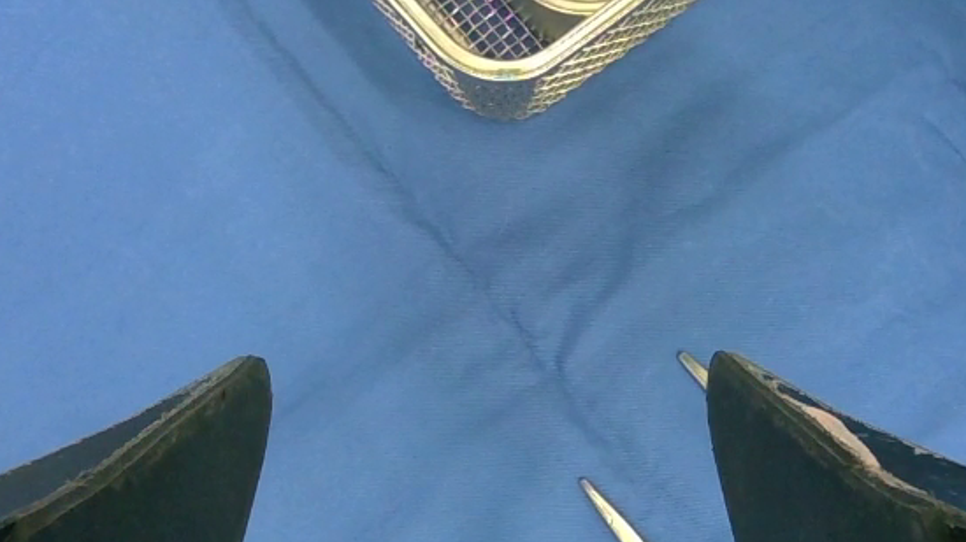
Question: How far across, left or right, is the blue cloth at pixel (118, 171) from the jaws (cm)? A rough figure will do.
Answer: 14 centimeters to the left

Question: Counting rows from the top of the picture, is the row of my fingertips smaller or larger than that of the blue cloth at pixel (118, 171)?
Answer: larger

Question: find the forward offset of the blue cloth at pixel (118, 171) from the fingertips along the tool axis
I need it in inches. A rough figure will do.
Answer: 6 inches

